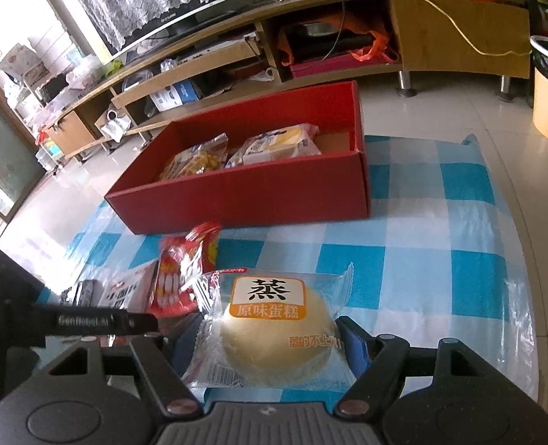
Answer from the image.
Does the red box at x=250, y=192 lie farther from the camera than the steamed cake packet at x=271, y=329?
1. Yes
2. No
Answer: 1
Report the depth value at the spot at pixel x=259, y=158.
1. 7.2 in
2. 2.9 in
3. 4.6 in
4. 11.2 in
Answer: 4
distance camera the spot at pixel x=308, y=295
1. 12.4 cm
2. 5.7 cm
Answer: 1
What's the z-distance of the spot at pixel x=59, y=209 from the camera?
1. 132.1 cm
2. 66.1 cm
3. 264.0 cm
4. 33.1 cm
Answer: 1
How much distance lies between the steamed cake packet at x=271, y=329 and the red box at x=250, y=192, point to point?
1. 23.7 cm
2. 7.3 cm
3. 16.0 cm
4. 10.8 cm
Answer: 3
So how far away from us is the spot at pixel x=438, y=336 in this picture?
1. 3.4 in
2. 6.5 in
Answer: 2
